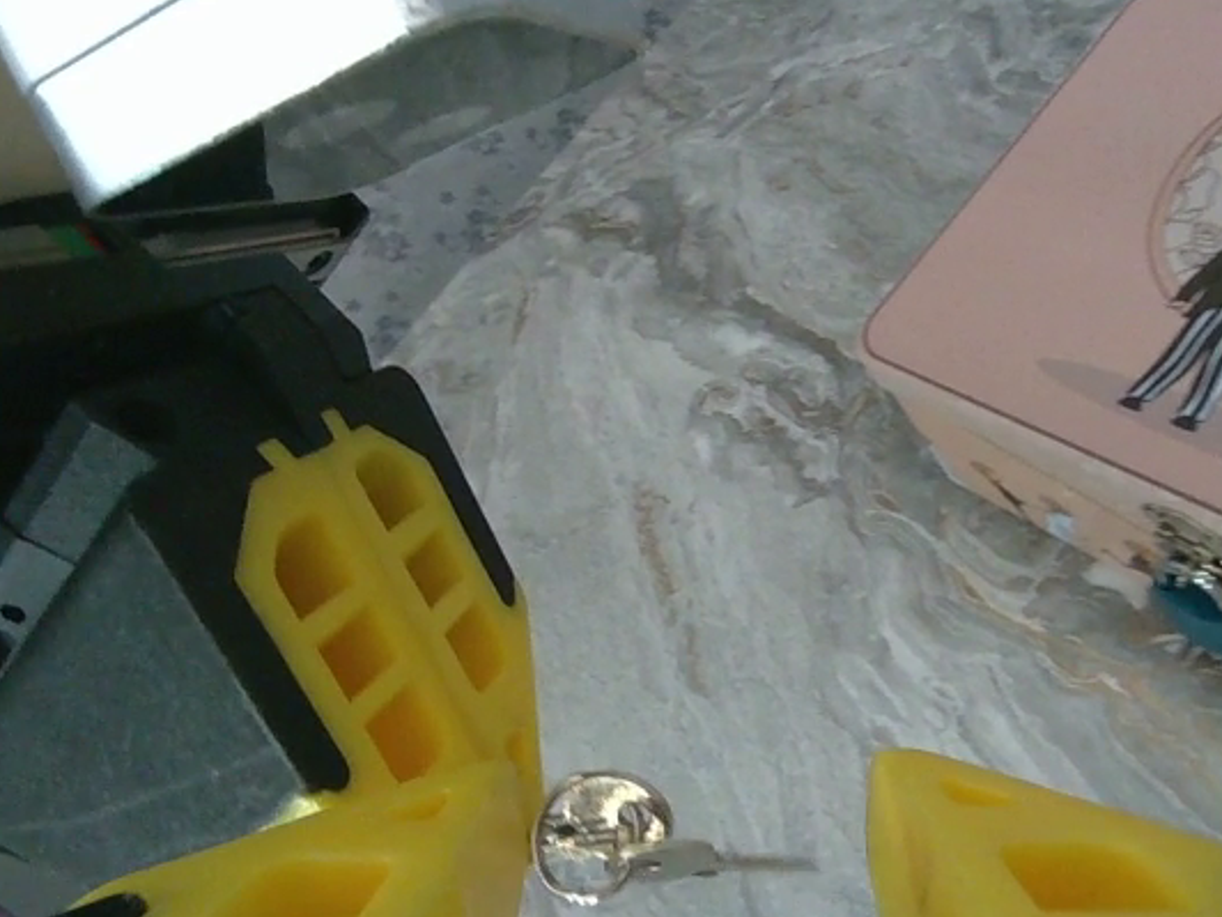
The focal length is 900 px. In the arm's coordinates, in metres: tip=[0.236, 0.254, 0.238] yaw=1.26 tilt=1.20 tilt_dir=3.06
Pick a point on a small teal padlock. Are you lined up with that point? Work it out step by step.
Small teal padlock: at (1195, 582)
Going straight down, the gripper lands: below the image
Error right in the image ≈ 0.059 m
Error up in the image ≈ 0.092 m
Image right, in the arm's axes = (cos(yaw), sin(yaw)) = (cos(1.26), sin(1.26)) = (0.306, 0.952)
Image up, in the arm's axes = (-sin(yaw), cos(yaw)) = (-0.952, 0.306)
Move = error right * image right + error up * image up = 0.059 * (0.306, 0.952) + 0.092 * (-0.952, 0.306) = (-0.070, 0.084) m
Target = tip + move = (0.236, 0.254) + (-0.070, 0.084) = (0.166, 0.338) m
Distance to move = sqrt((-0.070)^2 + 0.084^2) = 0.109 m
Lined up (within 0.02 m)? 0.109 >= 0.02, so no
